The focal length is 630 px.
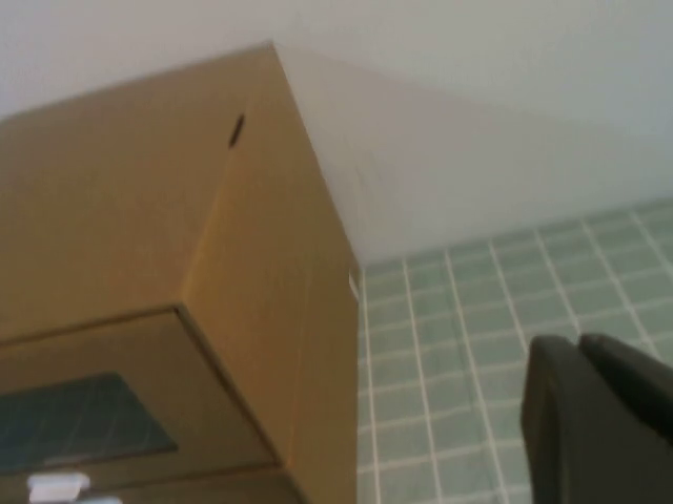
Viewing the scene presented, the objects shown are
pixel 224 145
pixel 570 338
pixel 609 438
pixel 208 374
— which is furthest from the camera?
pixel 570 338

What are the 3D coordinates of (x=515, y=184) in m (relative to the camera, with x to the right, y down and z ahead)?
(0.192, -0.077, 0.654)

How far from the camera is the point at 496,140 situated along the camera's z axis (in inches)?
24.48

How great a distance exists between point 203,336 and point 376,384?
1.035 ft

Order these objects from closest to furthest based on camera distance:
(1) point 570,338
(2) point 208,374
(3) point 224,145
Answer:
1. (2) point 208,374
2. (3) point 224,145
3. (1) point 570,338

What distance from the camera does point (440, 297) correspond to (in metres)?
0.654

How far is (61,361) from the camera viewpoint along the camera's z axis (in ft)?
1.060

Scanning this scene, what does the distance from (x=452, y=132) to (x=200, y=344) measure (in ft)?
1.304

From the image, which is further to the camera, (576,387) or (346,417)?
(346,417)

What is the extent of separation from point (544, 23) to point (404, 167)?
0.181 meters

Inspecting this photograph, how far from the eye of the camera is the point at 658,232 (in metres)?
0.626

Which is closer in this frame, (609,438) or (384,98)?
(609,438)

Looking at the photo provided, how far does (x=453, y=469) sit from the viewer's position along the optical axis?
49.7 cm

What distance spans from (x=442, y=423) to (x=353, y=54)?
33.1 centimetres

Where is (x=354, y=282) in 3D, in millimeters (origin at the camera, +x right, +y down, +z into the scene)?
(29, 26, 691)

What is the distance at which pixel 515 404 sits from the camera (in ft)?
1.720

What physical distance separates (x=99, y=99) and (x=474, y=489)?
0.475 meters

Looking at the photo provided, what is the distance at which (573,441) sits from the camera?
0.078 meters

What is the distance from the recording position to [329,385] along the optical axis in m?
0.490

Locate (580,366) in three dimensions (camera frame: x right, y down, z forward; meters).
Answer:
(0.039, 0.017, 0.098)

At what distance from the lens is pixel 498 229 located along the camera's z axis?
0.691 metres

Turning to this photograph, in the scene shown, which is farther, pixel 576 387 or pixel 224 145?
pixel 224 145

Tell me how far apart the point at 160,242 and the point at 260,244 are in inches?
3.13
